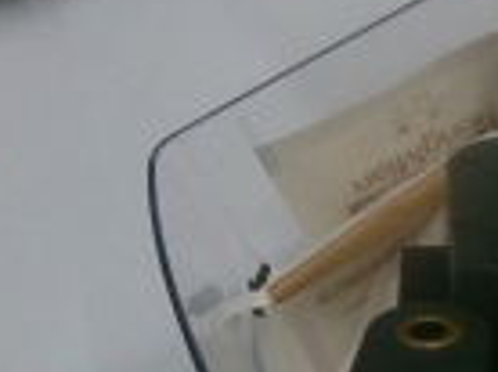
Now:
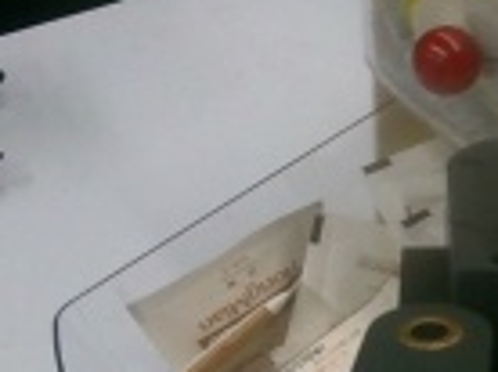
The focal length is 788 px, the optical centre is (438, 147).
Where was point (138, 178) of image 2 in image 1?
out of view
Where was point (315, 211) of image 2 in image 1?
out of view
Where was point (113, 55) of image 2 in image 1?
out of view
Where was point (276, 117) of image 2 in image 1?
out of view
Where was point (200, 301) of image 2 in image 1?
[357, 150]
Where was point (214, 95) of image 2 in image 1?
out of view
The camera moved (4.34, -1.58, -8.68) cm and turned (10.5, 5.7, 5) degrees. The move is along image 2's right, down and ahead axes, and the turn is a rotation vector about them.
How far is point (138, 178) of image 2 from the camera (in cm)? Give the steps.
In image 1: out of view, so can't triangulate
Depth ≈ 37.1 cm
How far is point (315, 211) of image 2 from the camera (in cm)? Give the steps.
In image 1: out of view, so can't triangulate
Depth ≈ 25.9 cm
